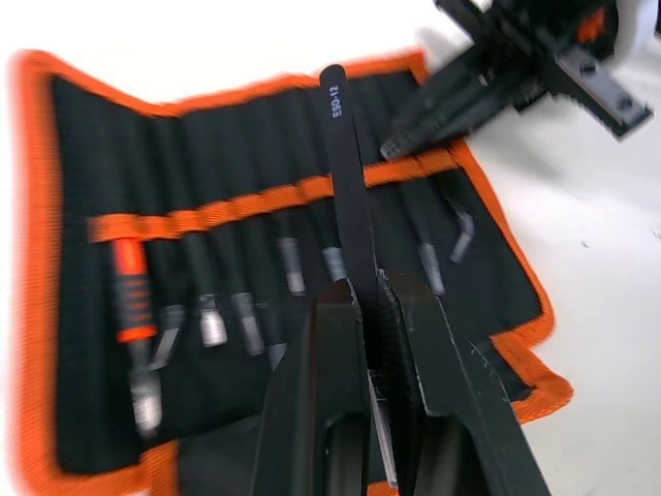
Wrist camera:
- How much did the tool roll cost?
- I can't tell from the photo how much the tool roll cost.
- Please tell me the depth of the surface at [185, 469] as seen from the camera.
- 5.4 inches
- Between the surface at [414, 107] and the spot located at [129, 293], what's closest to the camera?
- the spot located at [129, 293]
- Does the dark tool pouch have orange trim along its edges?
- Yes, the dark pouch is edged with orange trim.
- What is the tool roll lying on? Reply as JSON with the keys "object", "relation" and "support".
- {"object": "tool roll", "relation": "on", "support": "white surface"}
